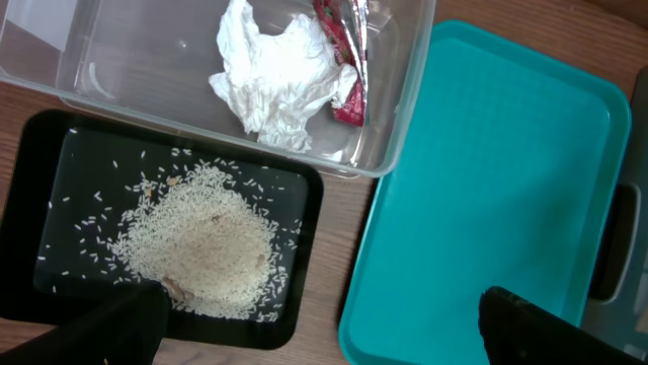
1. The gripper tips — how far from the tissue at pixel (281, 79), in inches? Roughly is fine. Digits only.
11
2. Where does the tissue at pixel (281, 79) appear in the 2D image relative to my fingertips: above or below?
above
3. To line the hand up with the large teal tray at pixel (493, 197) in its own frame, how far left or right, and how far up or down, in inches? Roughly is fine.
right 8; down 5
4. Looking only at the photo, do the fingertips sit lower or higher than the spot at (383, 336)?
higher
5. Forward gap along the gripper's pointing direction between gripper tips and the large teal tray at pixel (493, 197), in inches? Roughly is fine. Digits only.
11
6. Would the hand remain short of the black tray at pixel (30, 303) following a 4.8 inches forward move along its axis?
yes
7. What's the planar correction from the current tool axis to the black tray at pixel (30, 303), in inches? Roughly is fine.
left 11; down 7
